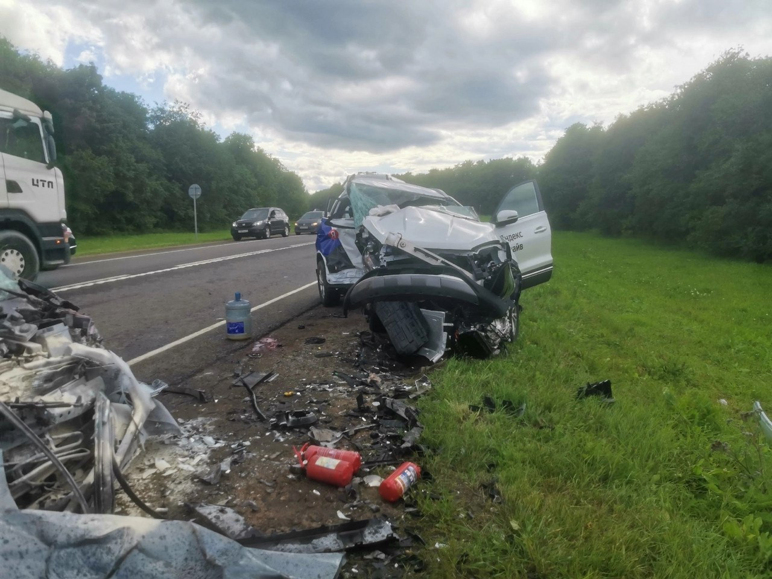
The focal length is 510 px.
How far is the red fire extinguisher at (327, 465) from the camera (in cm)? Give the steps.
Endpoints: (293, 451), (361, 461)
Real size ≈ 38.3 cm
Size in pixels = √((361 - 293)² + (461 - 451)²) = 69 px
Distance from the camera = focal length × real size / size in pixels = 510 × 38.3 / 69 = 283.1 cm
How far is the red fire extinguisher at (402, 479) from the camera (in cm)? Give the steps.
Endpoints: (382, 499), (417, 464)
Real size ≈ 26.2 cm
Size in pixels = √((417 - 382)² + (499 - 464)²) = 49 px
Distance from the camera = focal length × real size / size in pixels = 510 × 26.2 / 49 = 272.7 cm
